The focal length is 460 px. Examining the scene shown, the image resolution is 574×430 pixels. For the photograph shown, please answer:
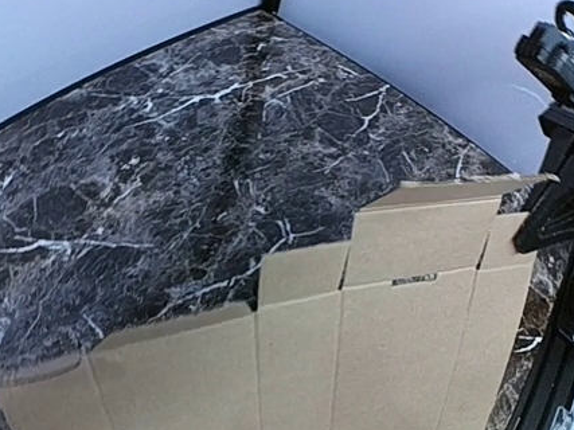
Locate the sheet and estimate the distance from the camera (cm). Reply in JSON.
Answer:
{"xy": [292, 405], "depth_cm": 26.9}

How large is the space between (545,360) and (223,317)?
46.8 cm

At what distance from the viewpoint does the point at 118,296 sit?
1.403ft

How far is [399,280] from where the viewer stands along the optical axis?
0.254m

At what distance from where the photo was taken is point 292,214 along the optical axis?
544 mm

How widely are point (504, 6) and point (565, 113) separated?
48.7 cm

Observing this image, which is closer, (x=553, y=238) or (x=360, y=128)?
(x=553, y=238)

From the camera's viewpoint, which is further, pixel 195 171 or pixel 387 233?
pixel 195 171

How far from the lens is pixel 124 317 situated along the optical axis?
41.6 centimetres

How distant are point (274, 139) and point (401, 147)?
0.642 feet

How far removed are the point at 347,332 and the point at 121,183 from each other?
0.354 meters

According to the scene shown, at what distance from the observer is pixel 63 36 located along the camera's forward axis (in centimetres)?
55.3

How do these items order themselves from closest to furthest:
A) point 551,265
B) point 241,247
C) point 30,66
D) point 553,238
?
point 553,238, point 241,247, point 30,66, point 551,265

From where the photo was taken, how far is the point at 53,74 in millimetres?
577

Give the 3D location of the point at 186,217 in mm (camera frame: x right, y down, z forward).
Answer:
(-112, 2, 505)

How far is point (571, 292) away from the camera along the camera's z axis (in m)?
0.571

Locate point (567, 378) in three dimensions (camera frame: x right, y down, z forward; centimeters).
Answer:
(36.6, 20.2, 49.3)

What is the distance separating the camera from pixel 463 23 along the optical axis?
2.293ft
